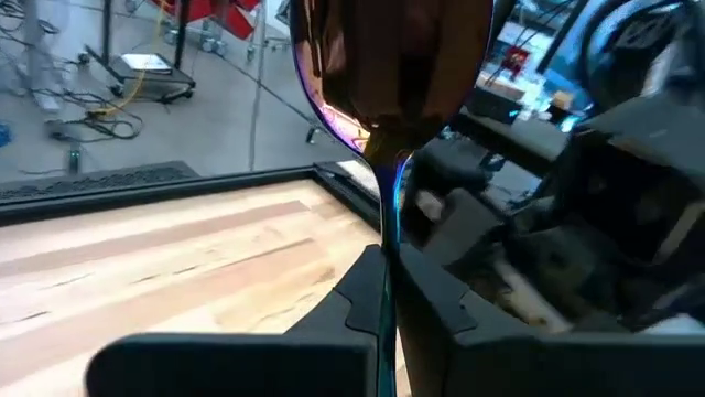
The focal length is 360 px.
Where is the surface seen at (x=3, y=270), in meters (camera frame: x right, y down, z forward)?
(-0.325, 0.063, 0.326)

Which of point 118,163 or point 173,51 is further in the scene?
point 173,51

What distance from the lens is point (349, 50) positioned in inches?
3.38

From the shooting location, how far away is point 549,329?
144mm

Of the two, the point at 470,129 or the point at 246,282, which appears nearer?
the point at 246,282

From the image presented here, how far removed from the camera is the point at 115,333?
12.36 inches

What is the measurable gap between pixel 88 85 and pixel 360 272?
2996 millimetres

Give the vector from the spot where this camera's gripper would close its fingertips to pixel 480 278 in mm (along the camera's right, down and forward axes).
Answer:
(48, 16, 56)

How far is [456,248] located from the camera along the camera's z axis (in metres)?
0.152

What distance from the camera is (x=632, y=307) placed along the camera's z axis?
14.0 cm

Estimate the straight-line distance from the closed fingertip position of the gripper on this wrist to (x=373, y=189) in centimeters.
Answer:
62.8

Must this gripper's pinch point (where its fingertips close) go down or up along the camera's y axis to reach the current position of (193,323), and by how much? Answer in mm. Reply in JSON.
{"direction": "down", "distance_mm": 100}

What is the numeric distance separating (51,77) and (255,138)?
1297 mm

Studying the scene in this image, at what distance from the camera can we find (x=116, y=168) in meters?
1.771

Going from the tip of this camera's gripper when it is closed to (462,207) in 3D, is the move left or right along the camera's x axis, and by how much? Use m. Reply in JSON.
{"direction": "right", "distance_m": 0.038}

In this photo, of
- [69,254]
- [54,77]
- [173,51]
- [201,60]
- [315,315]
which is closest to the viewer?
[315,315]

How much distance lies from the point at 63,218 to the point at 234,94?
317.5 centimetres

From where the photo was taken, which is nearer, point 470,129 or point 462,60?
point 462,60

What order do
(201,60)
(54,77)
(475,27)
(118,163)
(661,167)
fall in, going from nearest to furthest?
(475,27)
(661,167)
(118,163)
(54,77)
(201,60)

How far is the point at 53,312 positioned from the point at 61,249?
0.083m

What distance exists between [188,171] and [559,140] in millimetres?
929

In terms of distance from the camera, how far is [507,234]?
0.536 feet

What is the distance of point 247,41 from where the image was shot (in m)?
4.337

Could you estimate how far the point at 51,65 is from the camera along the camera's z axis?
91.94 inches

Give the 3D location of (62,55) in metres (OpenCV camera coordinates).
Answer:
(-2.081, -1.040, 2.499)

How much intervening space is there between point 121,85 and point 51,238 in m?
2.554

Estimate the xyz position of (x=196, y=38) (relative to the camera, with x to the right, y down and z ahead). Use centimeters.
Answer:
(-173.5, -179.2, 385.7)
